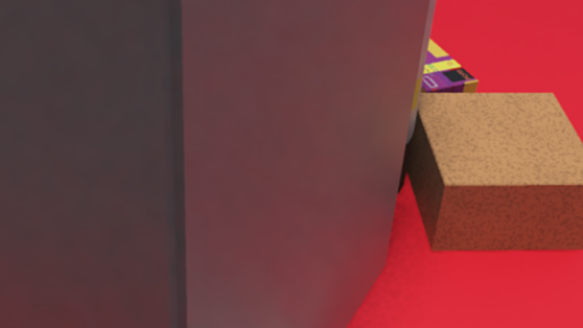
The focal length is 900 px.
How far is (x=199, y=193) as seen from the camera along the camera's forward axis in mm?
263

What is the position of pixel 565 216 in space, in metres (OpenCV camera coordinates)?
(0.164, 0.032, 0.547)

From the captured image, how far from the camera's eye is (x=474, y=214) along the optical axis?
0.540 meters

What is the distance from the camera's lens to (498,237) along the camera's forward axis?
1.812 feet

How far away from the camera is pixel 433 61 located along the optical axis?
66.8 centimetres

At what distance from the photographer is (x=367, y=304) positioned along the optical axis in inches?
20.24

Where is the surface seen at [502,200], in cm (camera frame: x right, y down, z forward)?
(12.4, 2.1, 53.5)

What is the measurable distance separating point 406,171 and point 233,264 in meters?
0.330

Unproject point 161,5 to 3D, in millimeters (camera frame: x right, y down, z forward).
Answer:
(-32, -38, 218)

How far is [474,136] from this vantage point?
1.858 ft

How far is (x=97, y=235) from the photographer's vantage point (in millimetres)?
274

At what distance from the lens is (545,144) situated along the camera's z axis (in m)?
0.563

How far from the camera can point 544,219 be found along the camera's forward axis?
1.794 feet
